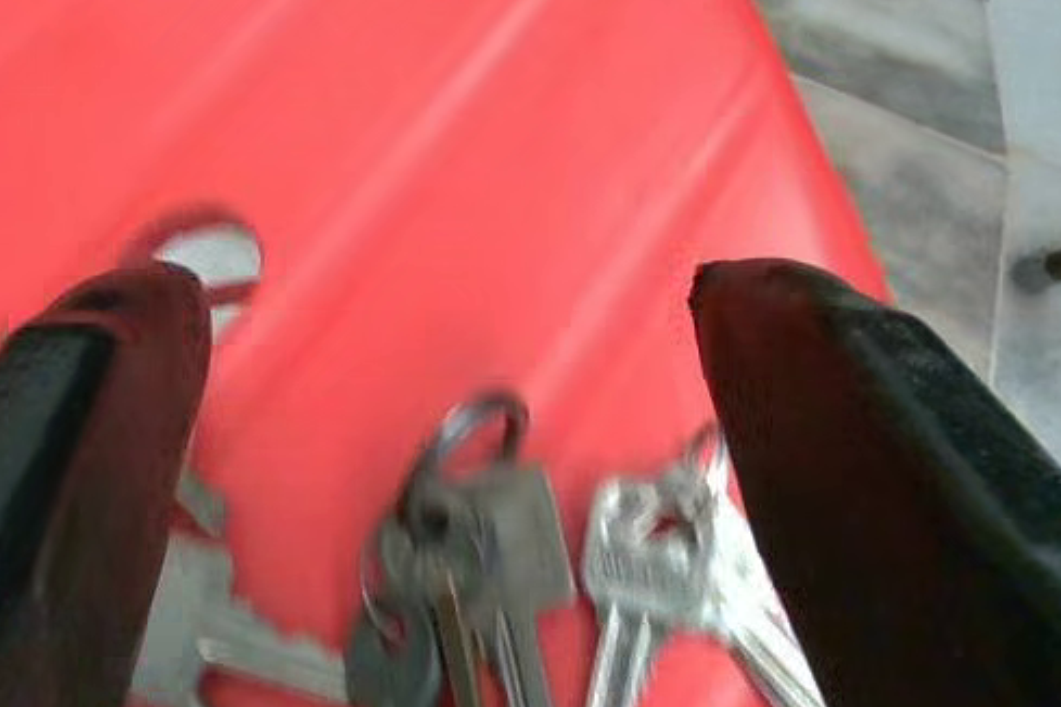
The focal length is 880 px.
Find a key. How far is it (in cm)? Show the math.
Pixel: (393, 671)
Endpoints: (350, 697), (439, 697)
Size in pixels = 439 − 350 = 89 px
Real size ≈ 1.3 cm
Distance = focal length × real size ÷ size in pixels = 880 × 1.3 ÷ 89 = 12.9 cm
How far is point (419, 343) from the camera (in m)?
0.150
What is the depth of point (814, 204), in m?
0.160
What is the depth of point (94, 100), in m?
0.182
